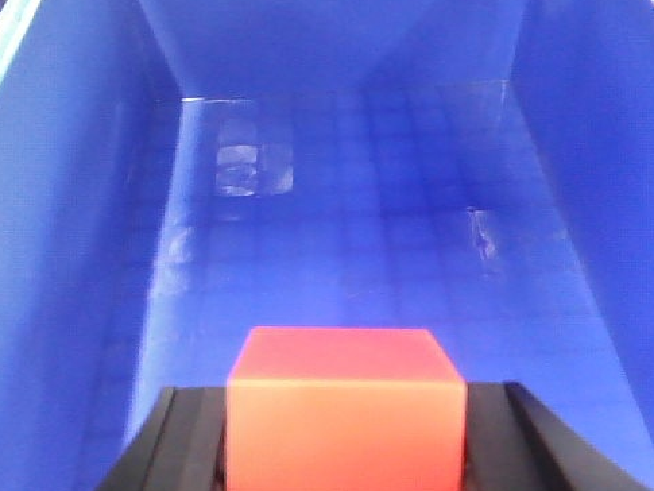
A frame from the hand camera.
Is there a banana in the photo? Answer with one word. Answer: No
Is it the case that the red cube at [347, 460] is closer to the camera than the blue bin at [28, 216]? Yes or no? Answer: yes
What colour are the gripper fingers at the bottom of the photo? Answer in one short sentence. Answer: The gripper fingers are black or dark grey.
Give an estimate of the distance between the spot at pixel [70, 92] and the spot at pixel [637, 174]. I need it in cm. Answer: approximately 32.1 cm
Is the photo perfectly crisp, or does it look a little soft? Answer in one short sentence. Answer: The photo looks a little soft and grainy.
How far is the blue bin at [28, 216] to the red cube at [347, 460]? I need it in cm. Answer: approximately 27.9 cm
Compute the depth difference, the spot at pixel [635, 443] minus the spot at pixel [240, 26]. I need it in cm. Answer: approximately -17.8 cm
